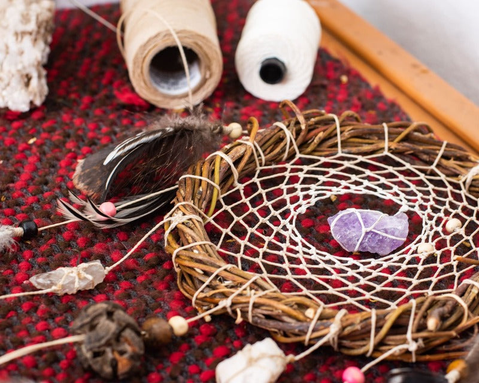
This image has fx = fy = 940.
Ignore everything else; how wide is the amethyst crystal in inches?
0.8 inches
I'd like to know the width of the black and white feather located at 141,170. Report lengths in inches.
1.6 inches
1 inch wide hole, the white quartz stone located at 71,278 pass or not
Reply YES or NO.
YES
